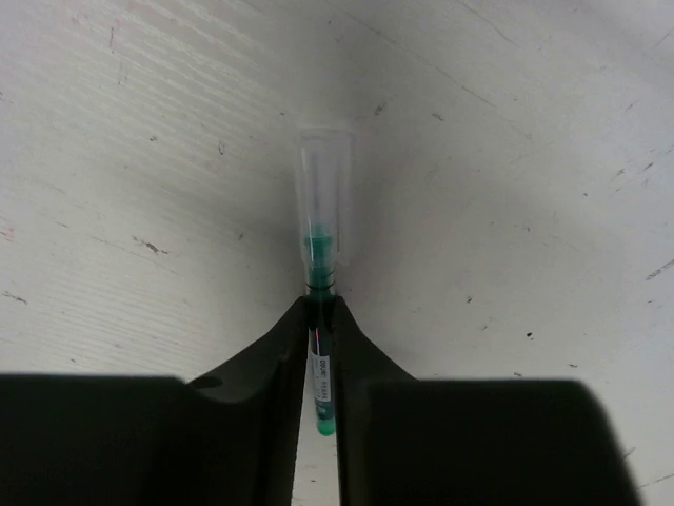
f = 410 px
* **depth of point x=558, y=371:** 172 millimetres.
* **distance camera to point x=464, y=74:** 99 millimetres.
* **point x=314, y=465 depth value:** 227 millimetres.
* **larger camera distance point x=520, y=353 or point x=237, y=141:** Point x=520, y=353.
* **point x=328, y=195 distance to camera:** 120 millimetres.
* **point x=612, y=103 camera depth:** 103 millimetres.
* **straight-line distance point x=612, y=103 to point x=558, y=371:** 113 millimetres.
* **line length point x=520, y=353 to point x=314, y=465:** 131 millimetres.
